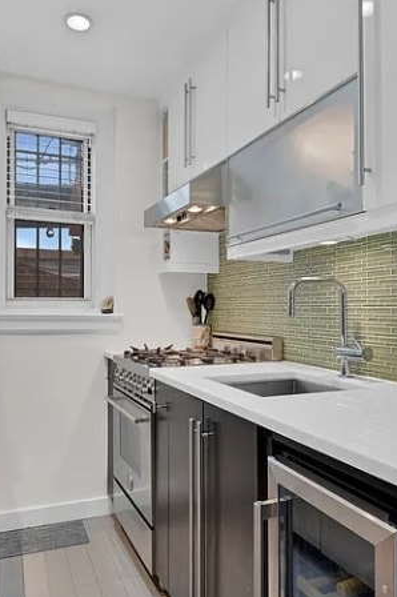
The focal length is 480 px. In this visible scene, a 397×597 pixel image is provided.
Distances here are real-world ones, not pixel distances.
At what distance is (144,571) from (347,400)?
1443mm

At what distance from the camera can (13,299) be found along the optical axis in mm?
2779

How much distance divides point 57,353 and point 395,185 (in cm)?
205

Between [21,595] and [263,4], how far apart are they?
257 cm

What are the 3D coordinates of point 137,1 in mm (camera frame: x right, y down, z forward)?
(-261, -1262, 2079)

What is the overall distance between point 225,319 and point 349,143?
64.2 inches

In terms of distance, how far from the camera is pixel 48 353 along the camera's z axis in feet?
8.89

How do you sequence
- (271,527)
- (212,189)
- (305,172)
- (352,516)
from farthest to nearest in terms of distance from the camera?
(212,189) → (305,172) → (271,527) → (352,516)

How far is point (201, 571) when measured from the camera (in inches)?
62.4

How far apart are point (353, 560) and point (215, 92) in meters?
1.95

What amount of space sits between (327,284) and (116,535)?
5.67 ft

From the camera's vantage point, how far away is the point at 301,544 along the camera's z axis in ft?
3.73

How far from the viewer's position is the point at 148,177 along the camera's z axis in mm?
3016

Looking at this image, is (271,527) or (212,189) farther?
(212,189)

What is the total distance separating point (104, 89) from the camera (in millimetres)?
2902

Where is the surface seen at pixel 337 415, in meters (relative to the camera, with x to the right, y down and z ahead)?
(0.33, 0.28, 1.18)

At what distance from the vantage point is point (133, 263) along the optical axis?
2964mm

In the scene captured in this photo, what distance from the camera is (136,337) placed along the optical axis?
116 inches

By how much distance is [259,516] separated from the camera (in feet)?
3.96

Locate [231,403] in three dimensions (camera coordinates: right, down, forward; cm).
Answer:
(9, 29, 136)

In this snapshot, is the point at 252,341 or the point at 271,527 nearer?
the point at 271,527

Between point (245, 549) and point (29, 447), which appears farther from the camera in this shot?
point (29, 447)

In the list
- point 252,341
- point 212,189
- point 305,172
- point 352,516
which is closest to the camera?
point 352,516
